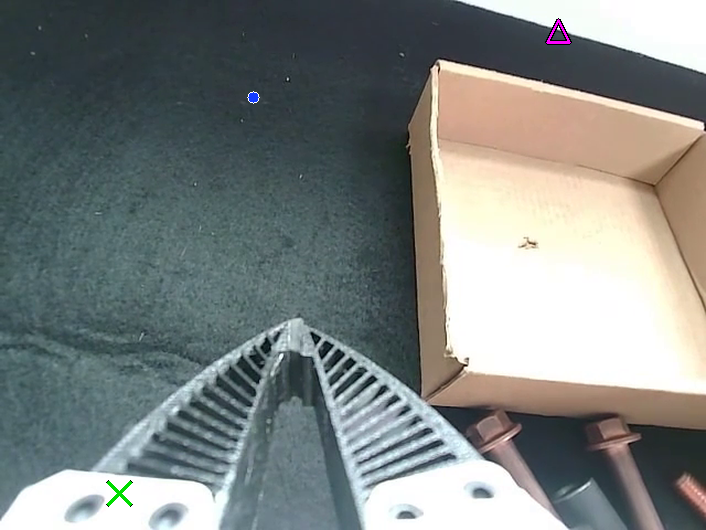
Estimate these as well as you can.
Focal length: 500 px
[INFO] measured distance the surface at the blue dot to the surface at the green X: 23.9 cm
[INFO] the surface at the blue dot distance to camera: 27.8 cm
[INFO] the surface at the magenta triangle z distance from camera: 37.6 cm
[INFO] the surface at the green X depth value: 7.3 cm
